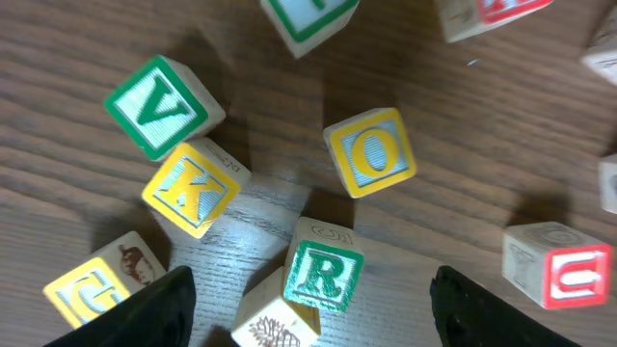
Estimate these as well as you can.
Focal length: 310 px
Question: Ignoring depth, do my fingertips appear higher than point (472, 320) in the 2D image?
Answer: Yes.

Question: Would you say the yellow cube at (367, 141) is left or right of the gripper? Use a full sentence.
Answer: To reach the yellow cube at (367, 141), the hand has to go right.

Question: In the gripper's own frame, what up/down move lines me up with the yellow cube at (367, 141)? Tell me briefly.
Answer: Shift 2.9 cm up.

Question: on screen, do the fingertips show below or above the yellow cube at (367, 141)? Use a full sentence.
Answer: In the image, the fingertips are below the yellow cube at (367, 141).

